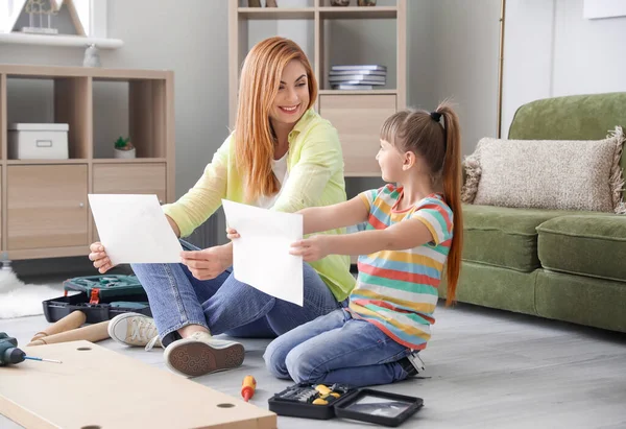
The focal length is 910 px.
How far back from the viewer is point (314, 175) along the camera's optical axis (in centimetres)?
223

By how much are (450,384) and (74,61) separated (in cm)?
275

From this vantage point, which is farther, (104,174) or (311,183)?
(104,174)

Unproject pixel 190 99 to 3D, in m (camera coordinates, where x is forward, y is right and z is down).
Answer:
(4.53, -0.61, -0.57)

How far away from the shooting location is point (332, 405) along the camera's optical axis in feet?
6.00

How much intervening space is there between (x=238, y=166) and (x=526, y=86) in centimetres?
198

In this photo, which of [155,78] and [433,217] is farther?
[155,78]

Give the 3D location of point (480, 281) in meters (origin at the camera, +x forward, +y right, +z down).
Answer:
(3.05, 0.56, 0.22)

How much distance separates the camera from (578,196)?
312cm

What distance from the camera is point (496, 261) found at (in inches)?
117

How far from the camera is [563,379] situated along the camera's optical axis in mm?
2186

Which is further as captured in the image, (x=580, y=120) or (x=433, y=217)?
(x=580, y=120)

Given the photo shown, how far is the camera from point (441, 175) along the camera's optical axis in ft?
6.98

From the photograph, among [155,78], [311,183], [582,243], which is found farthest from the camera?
[155,78]

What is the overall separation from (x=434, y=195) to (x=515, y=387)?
1.58 feet

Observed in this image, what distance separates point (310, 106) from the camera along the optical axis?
2.36 m

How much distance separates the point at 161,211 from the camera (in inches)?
81.8

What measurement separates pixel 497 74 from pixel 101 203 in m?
2.47

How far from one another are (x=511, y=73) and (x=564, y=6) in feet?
1.23

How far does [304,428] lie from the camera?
1771 mm

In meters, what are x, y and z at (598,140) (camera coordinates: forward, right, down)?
(3.22, 1.01, -0.26)

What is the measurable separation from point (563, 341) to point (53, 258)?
249 centimetres

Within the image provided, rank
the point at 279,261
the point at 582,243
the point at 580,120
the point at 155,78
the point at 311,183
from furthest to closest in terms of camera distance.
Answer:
the point at 155,78 → the point at 580,120 → the point at 582,243 → the point at 311,183 → the point at 279,261
